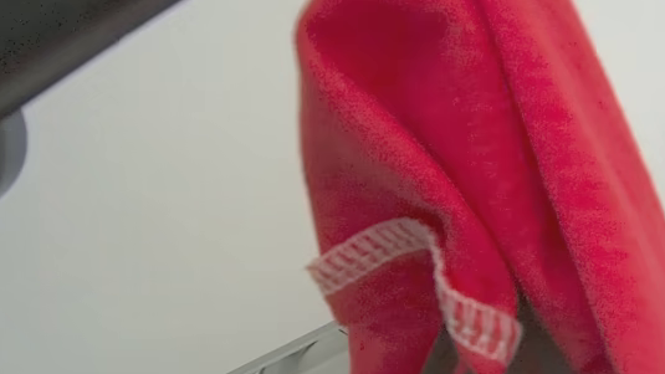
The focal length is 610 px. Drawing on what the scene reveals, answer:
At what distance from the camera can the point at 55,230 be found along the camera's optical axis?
759 millimetres

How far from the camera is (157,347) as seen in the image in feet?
2.692

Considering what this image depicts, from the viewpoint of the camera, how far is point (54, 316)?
767mm

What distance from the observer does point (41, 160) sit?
2.450 ft

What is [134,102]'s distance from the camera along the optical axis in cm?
77.7

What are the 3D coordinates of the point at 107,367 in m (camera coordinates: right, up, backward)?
(-0.264, -0.218, -0.799)

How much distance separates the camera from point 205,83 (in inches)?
31.62

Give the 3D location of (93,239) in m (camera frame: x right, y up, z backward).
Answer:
(-0.259, -0.063, -0.775)

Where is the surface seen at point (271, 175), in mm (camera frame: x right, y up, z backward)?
(-75, 13, -853)

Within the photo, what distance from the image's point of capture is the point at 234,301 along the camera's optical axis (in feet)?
2.807

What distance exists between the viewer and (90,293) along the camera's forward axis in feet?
2.560

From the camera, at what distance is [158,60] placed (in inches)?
30.76
